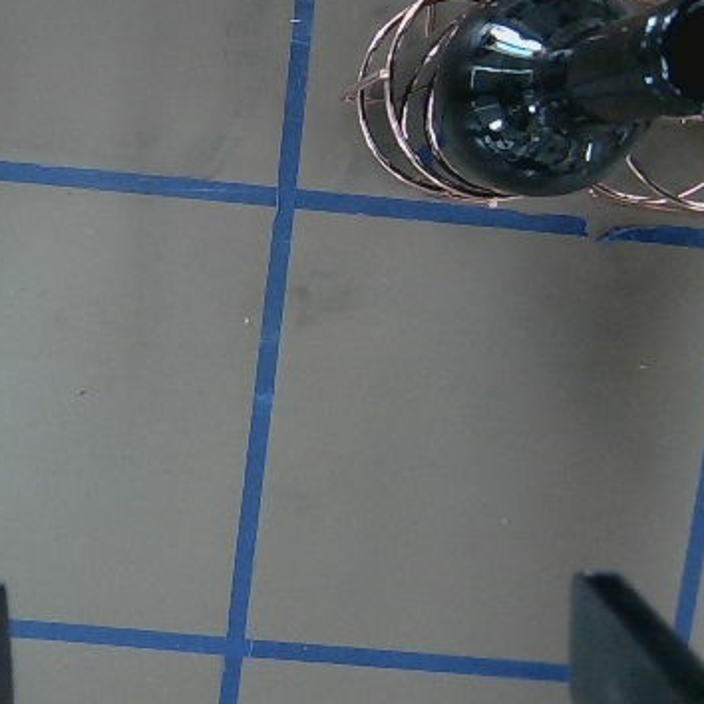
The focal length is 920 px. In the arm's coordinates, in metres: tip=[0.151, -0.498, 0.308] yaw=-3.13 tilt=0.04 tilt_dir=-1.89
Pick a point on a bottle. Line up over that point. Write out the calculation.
Bottle: pixel (553, 80)
Going straight down, the gripper lands at: (233, 340)
Error right in the picture ≈ 0.091 m
Error up in the picture ≈ 0.104 m
Picture right, in the arm's axes = (cos(yaw), sin(yaw)) = (cos(-3.13), sin(-3.13)) = (-1.000, -0.012)
Picture up, in the arm's axes = (-sin(yaw), cos(yaw)) = (0.012, -1.000)
Move = error right × picture right + error up × picture up = 0.091 × (-1.000, -0.012) + 0.104 × (0.012, -1.000) = (-0.090, -0.105) m
Goal = tip + move = (0.151, -0.498) + (-0.090, -0.105) = (0.061, -0.603) m
Length of the move = √((-0.090)² + (-0.105)²) = 0.138 m
Lined up before moving (within 0.02 m)? 0.138 ≥ 0.02, so no
